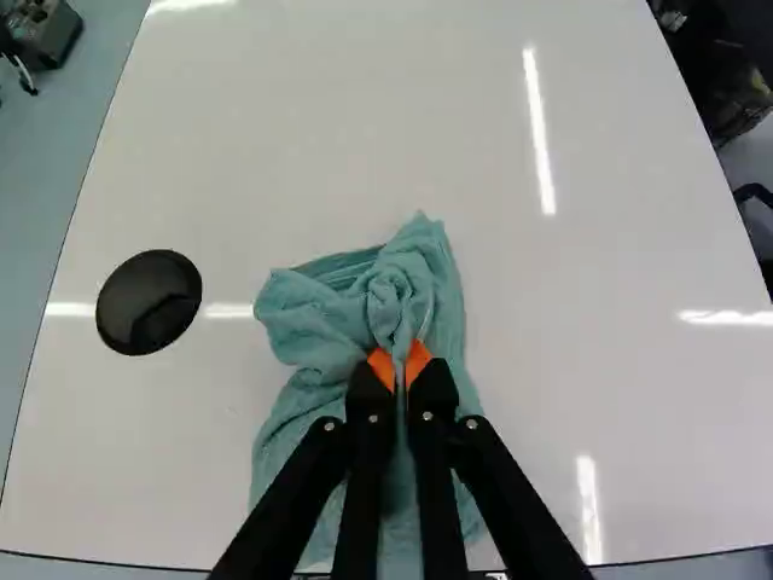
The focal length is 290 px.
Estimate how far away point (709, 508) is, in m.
0.18
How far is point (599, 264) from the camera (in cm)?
23.1
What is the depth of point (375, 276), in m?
0.18
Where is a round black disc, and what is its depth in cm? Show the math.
Location: (149, 302)
Opposite edges: (106, 344), (189, 260)
Apparent size = √((189 − 106)² + (344 − 260)²) = 118 px
True size ≈ 9.0 cm
Distance = focal length × true size / apparent size = 290 × 9.0 / 118 = 22.1 cm
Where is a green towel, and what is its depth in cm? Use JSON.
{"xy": [317, 328], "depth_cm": 17.2}
